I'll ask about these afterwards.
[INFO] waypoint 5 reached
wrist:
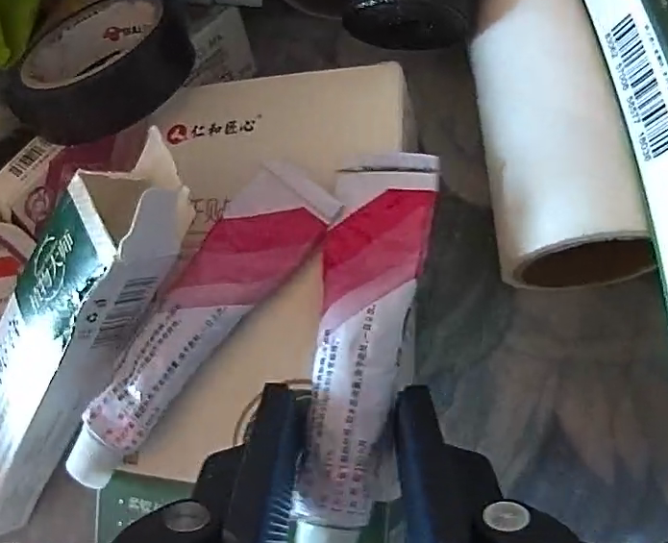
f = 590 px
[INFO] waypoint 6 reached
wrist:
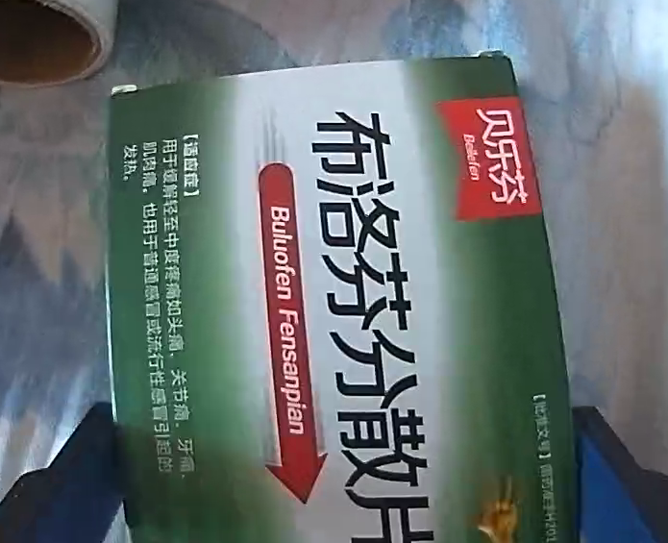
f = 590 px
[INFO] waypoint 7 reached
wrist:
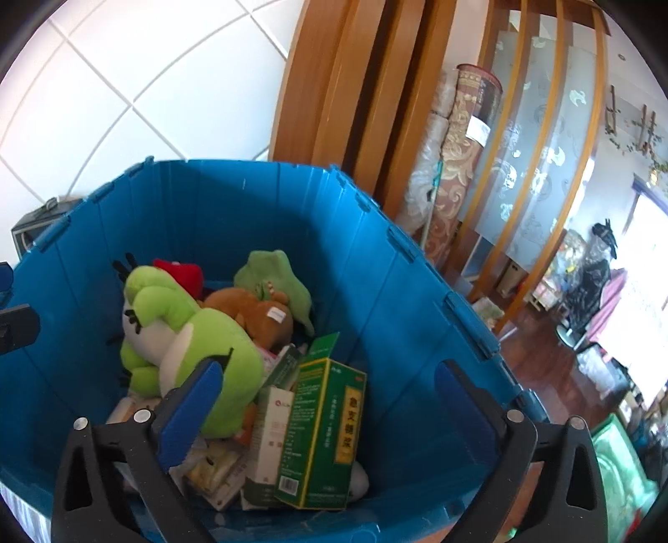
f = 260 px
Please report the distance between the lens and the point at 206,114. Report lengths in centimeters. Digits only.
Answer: 46.9
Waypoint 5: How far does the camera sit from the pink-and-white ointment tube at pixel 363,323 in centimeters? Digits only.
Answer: 11.8
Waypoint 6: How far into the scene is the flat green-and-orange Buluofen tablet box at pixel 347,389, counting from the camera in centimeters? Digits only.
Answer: 10.5
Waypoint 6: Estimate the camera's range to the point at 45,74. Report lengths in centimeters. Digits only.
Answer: 13.7
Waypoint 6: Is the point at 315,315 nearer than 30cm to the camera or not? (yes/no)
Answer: yes
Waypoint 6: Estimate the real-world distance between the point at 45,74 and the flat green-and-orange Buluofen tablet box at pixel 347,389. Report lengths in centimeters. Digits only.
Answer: 11.1
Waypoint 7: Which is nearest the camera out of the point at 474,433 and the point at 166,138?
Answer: point at 474,433
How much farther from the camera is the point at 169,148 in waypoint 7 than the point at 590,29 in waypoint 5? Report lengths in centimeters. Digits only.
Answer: 36.1
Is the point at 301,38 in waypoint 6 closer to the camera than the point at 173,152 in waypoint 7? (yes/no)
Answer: yes
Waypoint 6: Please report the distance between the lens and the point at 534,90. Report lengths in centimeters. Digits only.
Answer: 14.3
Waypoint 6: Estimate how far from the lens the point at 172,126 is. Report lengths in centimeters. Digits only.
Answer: 11.5
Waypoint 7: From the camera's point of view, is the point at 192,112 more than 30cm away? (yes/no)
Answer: yes
